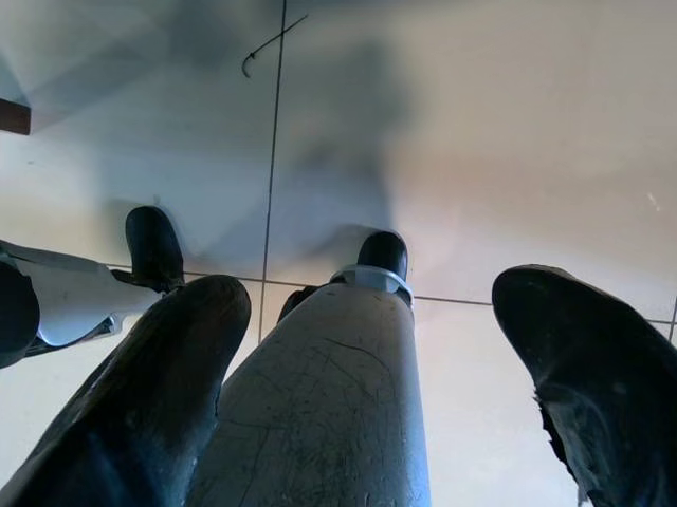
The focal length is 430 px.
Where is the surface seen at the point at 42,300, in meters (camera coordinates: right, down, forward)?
(-0.237, 0.041, 0.341)

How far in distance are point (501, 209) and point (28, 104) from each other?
715mm

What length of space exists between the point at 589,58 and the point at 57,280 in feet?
2.158

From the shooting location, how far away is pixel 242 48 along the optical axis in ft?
1.938

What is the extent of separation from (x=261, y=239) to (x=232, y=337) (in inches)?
21.05

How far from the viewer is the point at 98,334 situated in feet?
1.540

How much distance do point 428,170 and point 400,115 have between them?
0.274ft

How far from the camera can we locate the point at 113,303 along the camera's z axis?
447mm

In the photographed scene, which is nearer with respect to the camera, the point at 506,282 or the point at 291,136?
the point at 506,282

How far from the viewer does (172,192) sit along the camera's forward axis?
0.624 metres

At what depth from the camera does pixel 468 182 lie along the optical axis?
22.58 inches

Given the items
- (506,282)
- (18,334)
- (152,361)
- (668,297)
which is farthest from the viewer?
(668,297)

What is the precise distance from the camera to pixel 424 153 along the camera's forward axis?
57.4 centimetres

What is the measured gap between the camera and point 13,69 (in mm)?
640

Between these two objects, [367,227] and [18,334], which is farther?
[367,227]

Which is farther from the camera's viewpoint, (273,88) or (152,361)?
(273,88)

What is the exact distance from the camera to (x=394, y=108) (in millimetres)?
572

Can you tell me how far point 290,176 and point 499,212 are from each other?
29.3cm

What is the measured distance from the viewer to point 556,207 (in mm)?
570

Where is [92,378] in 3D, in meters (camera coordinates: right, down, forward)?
(-0.039, 0.021, 0.068)

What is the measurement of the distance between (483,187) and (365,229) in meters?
0.171

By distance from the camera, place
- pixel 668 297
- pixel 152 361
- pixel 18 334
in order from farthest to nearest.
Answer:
pixel 668 297 > pixel 18 334 > pixel 152 361

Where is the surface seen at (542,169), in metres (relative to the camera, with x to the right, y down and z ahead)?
(0.274, -0.107, 0.564)
